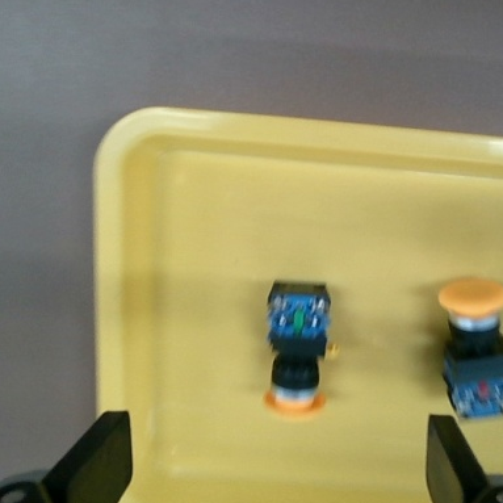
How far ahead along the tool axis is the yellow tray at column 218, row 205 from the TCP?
5.8 inches
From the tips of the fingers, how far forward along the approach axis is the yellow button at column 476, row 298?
5.0 inches
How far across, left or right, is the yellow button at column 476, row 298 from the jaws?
4.0 inches right
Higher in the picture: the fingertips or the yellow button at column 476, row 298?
the yellow button at column 476, row 298
